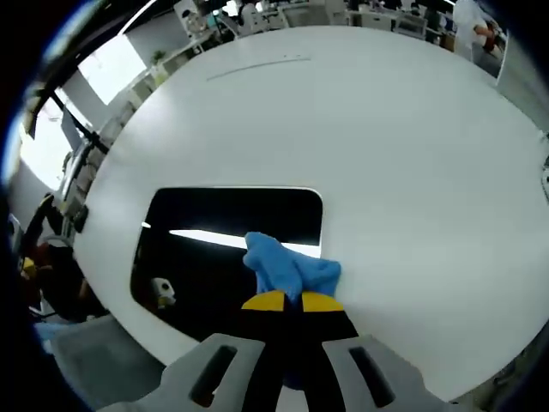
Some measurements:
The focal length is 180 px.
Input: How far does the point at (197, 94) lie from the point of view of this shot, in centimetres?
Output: around 33.5 centimetres
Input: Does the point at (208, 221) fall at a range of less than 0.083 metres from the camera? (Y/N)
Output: N
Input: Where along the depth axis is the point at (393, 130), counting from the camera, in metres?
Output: around 0.179 metres
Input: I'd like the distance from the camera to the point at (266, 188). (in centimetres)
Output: around 17.2 centimetres
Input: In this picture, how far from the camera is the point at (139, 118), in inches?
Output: around 16.9 inches
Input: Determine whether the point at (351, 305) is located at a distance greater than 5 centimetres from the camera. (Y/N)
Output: Y
